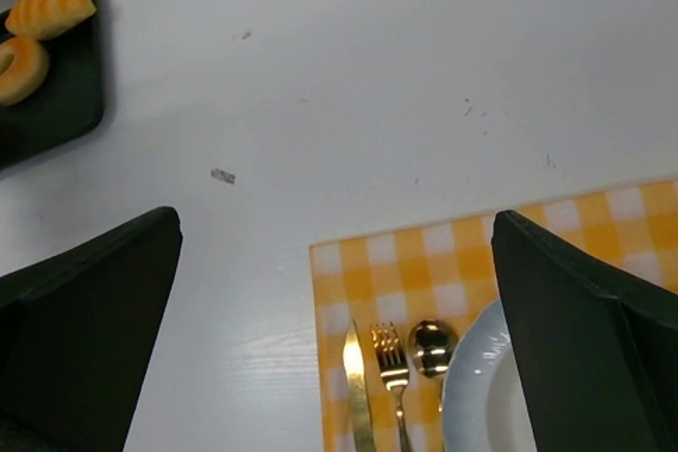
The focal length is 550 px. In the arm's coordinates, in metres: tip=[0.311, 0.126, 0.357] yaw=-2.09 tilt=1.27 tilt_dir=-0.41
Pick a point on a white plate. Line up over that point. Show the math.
White plate: at (487, 428)
Where the gripper would land: (484, 317)
Gap right in the picture ≈ -0.006 m
Gap up in the picture ≈ -0.077 m
Picture right, in the arm's axes = (cos(yaw), sin(yaw)) = (cos(-2.09), sin(-2.09)) = (-0.496, -0.868)
Picture up, in the arm's axes = (-sin(yaw), cos(yaw)) = (0.868, -0.496)
Move = gap right * picture right + gap up * picture up = -0.006 * (-0.496, -0.868) + (-0.077) * (0.868, -0.496) = (-0.064, 0.043) m
New position = tip + move = (0.311, 0.126) + (-0.064, 0.043) = (0.247, 0.169) m
Length of the move = sqrt((-0.064)^2 + 0.043^2) = 0.077 m
Already lined up (within 0.02 m)? 0.077 >= 0.02, so no
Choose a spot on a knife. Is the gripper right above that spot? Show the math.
Knife: at (359, 407)
Where the gripper would land: (484, 317)
Gap right in the picture ≈ -0.111 m
Gap up in the picture ≈ -0.067 m
Picture right, in the arm's axes = (cos(yaw), sin(yaw)) = (cos(-2.09), sin(-2.09)) = (-0.496, -0.868)
Picture up, in the arm's axes = (-sin(yaw), cos(yaw)) = (0.868, -0.496)
Move = gap right * picture right + gap up * picture up = -0.111 * (-0.496, -0.868) + (-0.067) * (0.868, -0.496) = (-0.003, 0.130) m
New position = tip + move = (0.311, 0.126) + (-0.003, 0.130) = (0.308, 0.256) m
Length of the move = sqrt((-0.003)^2 + 0.130^2) = 0.130 m
Lined up (within 0.02 m)? 0.130 >= 0.02, so no
